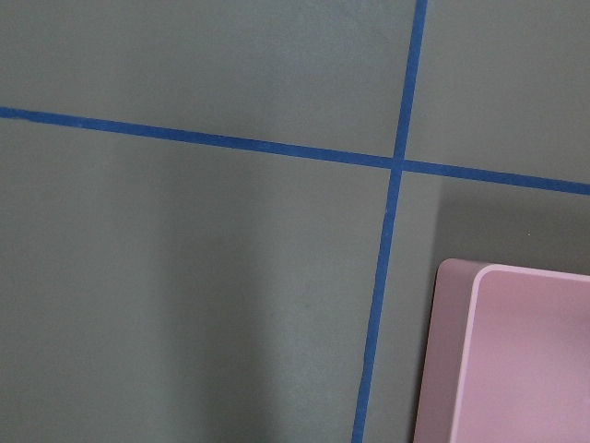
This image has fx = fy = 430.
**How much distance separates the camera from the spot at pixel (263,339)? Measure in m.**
0.392

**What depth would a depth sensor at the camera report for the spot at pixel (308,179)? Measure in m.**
0.386

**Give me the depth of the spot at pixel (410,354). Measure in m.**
0.392

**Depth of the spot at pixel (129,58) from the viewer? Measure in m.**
0.383

